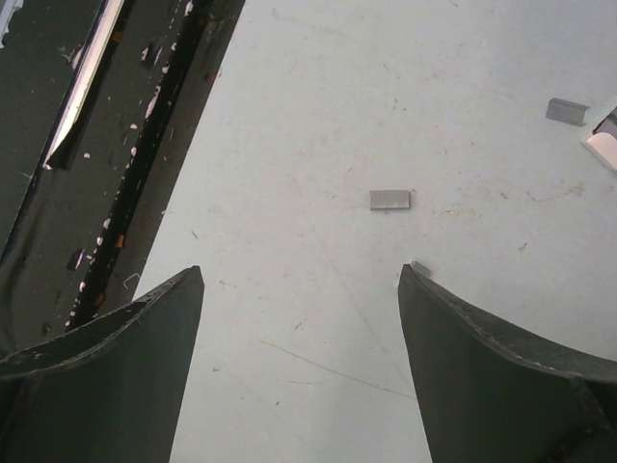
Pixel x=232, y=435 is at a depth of 28.0 cm.
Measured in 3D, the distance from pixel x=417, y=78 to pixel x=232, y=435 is 27.9 cm.
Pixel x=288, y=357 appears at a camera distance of 28.3 cm.
